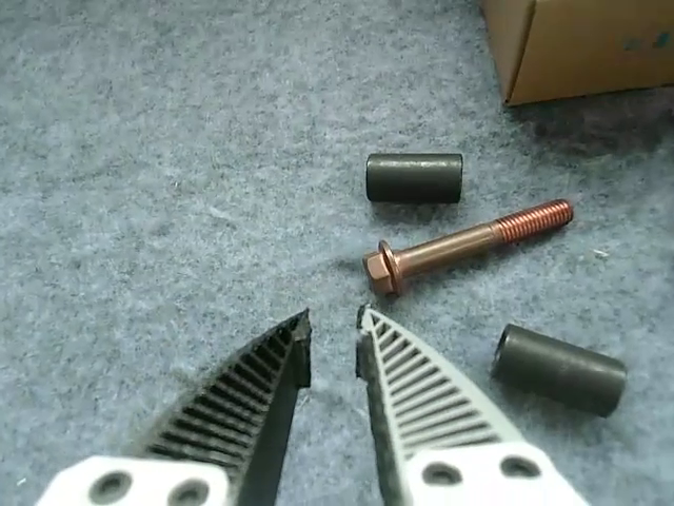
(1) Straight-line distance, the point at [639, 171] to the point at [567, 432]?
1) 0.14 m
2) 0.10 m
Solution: 2
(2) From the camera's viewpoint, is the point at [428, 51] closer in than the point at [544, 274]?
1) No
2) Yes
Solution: 1
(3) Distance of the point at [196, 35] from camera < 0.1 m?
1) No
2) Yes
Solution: 1
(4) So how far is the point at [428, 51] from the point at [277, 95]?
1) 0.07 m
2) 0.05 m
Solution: 1
